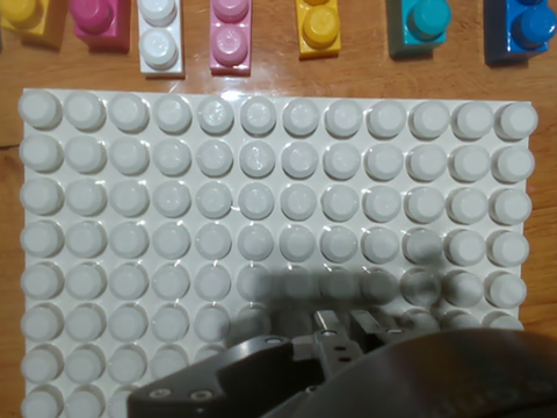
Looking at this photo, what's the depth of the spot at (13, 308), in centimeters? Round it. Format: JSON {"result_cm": 42}
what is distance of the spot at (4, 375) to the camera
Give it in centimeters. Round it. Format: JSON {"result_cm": 42}
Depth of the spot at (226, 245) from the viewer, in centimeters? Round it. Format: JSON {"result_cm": 39}
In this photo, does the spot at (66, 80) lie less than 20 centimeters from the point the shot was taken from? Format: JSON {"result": false}
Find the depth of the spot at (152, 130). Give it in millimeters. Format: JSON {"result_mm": 387}
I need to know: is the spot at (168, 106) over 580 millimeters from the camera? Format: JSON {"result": false}
